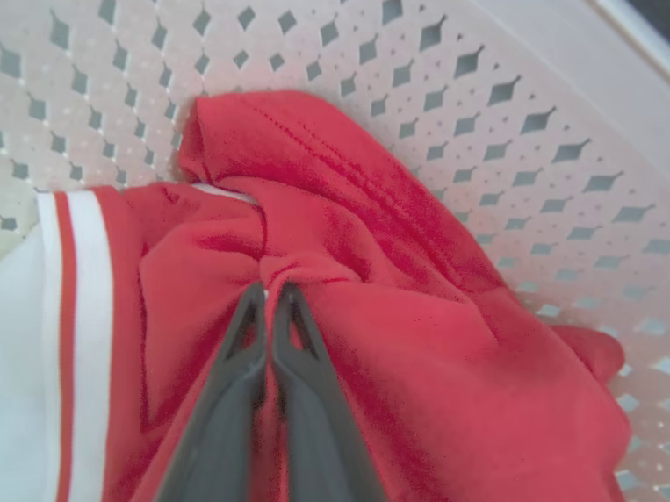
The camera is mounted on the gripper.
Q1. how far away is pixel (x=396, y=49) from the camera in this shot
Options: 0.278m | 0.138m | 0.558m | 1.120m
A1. 0.138m

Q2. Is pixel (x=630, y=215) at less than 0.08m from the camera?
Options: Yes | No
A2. No

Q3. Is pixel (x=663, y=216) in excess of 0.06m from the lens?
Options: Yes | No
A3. Yes

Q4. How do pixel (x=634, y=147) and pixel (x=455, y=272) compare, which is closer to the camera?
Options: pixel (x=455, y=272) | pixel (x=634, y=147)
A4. pixel (x=634, y=147)

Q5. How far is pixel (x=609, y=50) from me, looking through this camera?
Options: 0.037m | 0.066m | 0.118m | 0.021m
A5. 0.118m

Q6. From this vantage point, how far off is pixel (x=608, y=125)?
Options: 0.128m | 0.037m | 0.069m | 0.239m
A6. 0.128m

